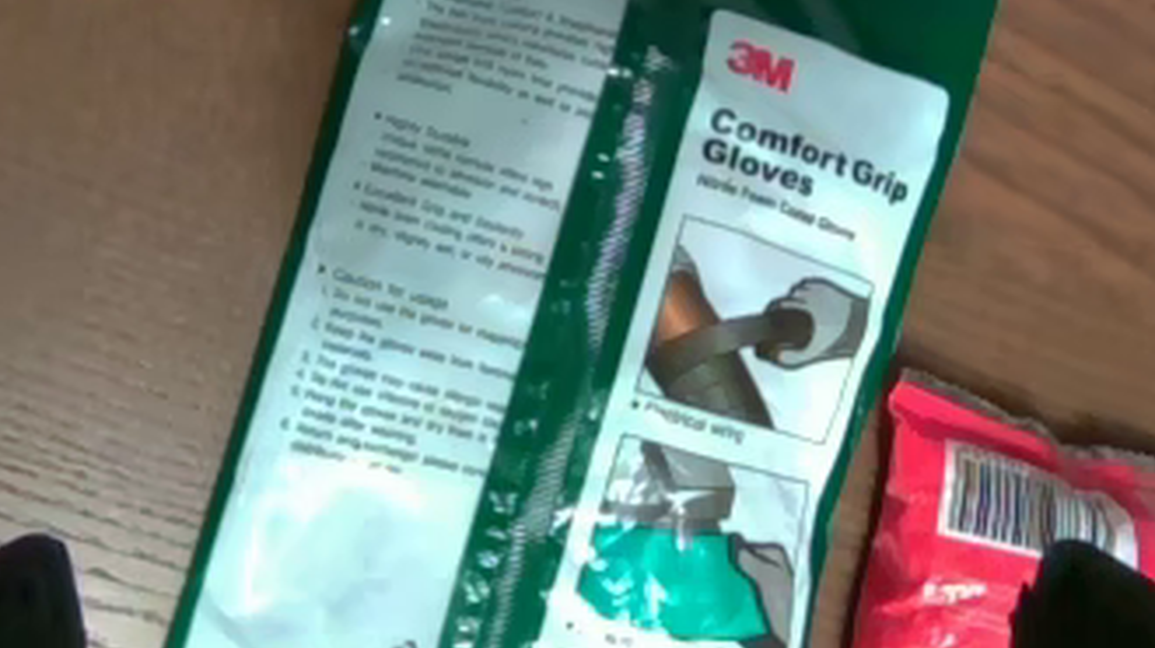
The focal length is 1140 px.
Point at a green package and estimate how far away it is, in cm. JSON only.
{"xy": [666, 29], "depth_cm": 24.7}
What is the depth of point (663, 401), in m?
0.240
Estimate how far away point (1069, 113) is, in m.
0.280
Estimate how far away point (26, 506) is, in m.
0.232
